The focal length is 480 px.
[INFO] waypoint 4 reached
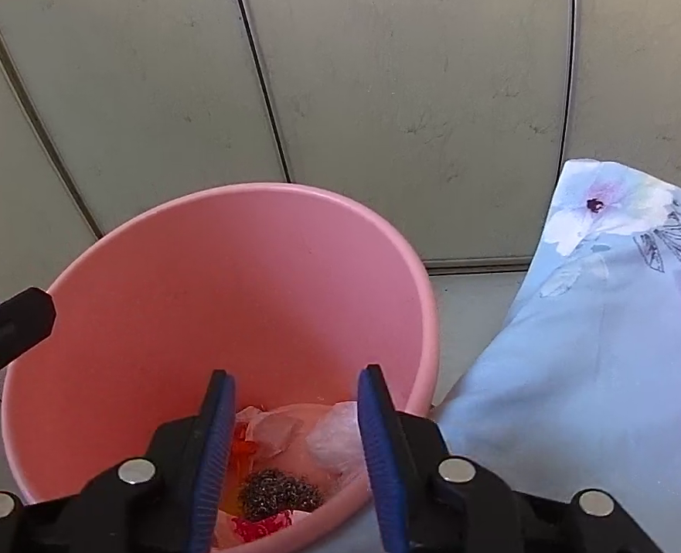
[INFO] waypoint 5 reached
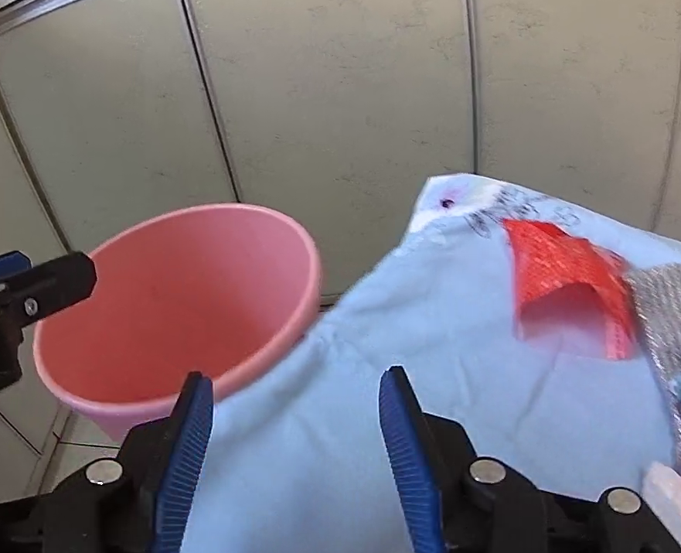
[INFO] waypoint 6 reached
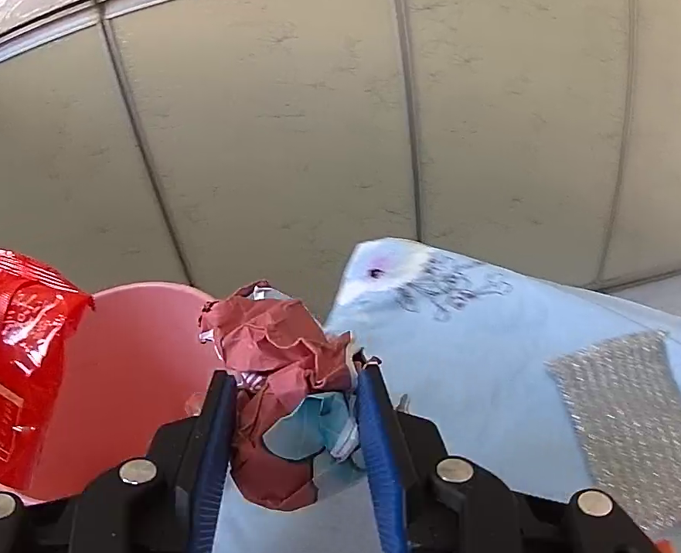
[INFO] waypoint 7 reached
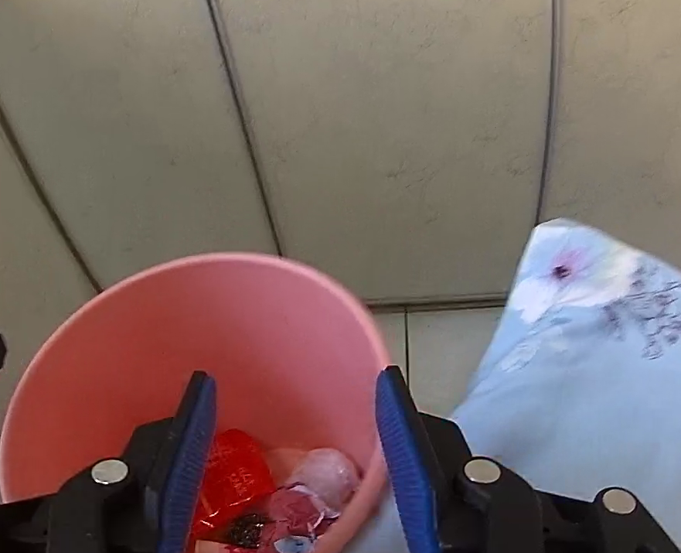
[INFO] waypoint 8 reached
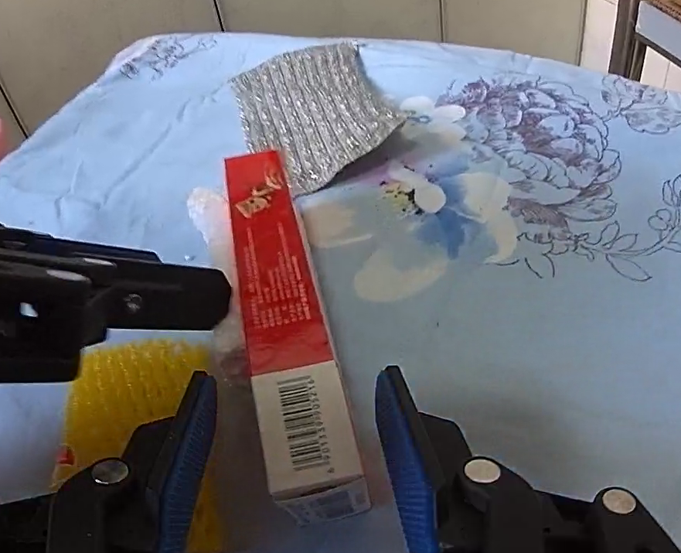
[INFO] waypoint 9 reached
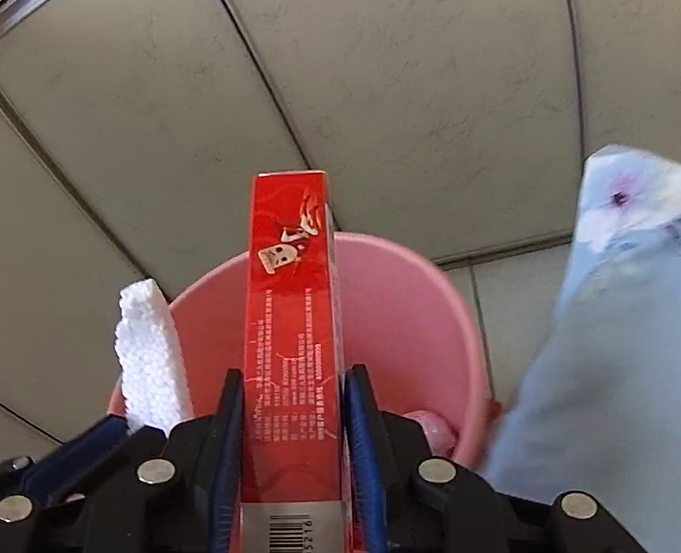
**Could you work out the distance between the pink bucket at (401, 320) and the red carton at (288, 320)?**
A string stretched from the pink bucket at (401, 320) to the red carton at (288, 320) would measure 200 millimetres.

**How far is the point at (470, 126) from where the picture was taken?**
The camera sees the point at (470, 126) at a depth of 602 millimetres.

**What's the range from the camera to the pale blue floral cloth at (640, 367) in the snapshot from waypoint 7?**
The pale blue floral cloth at (640, 367) in the snapshot from waypoint 7 lies at roughly 209 millimetres from the camera.

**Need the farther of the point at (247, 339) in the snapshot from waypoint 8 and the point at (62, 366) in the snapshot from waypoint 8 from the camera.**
Checking the point at (247, 339) in the snapshot from waypoint 8 against the point at (62, 366) in the snapshot from waypoint 8, the farther from the camera turns out to be the point at (247, 339) in the snapshot from waypoint 8.

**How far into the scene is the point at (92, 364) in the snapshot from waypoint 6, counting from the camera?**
From where the picture was taken, the point at (92, 364) in the snapshot from waypoint 6 is about 404 millimetres away.

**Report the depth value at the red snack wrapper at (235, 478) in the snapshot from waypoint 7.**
The camera is separated from the red snack wrapper at (235, 478) in the snapshot from waypoint 7 by 346 millimetres.

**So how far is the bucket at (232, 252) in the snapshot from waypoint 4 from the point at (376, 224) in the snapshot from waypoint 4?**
The distance separating the bucket at (232, 252) in the snapshot from waypoint 4 and the point at (376, 224) in the snapshot from waypoint 4 is roughly 116 millimetres.

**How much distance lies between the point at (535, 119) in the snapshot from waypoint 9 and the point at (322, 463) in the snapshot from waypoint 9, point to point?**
A string stretched from the point at (535, 119) in the snapshot from waypoint 9 to the point at (322, 463) in the snapshot from waypoint 9 would measure 610 millimetres.

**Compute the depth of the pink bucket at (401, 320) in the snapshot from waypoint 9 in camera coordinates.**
Looking through the camera, the pink bucket at (401, 320) in the snapshot from waypoint 9 is about 317 millimetres away.

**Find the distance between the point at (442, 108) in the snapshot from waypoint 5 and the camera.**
The depth of the point at (442, 108) in the snapshot from waypoint 5 is 677 millimetres.

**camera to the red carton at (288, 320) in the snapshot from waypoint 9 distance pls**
Looking through the camera, the red carton at (288, 320) in the snapshot from waypoint 9 is about 126 millimetres away.

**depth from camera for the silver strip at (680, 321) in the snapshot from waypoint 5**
Seen from the camera, the silver strip at (680, 321) in the snapshot from waypoint 5 lies at a depth of 235 millimetres.

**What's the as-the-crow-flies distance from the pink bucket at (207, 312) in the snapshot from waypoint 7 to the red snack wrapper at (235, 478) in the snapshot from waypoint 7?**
The straight-line distance between the pink bucket at (207, 312) in the snapshot from waypoint 7 and the red snack wrapper at (235, 478) in the snapshot from waypoint 7 is 138 millimetres.

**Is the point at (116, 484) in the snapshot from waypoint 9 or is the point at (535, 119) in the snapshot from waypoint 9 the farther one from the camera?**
Out of the point at (116, 484) in the snapshot from waypoint 9 and the point at (535, 119) in the snapshot from waypoint 9, the one further from the camera is the point at (535, 119) in the snapshot from waypoint 9.

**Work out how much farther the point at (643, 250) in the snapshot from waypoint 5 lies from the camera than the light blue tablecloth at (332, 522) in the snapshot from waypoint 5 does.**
Subtracting the depth of the light blue tablecloth at (332, 522) in the snapshot from waypoint 5 from that of the point at (643, 250) in the snapshot from waypoint 5 gives 91 millimetres.

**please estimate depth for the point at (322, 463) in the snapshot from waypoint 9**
The estimated depth of the point at (322, 463) in the snapshot from waypoint 9 from the camera is 106 millimetres.

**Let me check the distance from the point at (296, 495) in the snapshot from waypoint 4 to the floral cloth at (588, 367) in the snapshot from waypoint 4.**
The distance from the point at (296, 495) in the snapshot from waypoint 4 to the floral cloth at (588, 367) in the snapshot from waypoint 4 is 234 millimetres.

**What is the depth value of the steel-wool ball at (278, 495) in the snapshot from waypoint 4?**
The z-distance from the camera to the steel-wool ball at (278, 495) in the snapshot from waypoint 4 is 328 millimetres.

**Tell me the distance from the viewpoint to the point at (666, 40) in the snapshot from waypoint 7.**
The point at (666, 40) in the snapshot from waypoint 7 is at a depth of 443 millimetres.

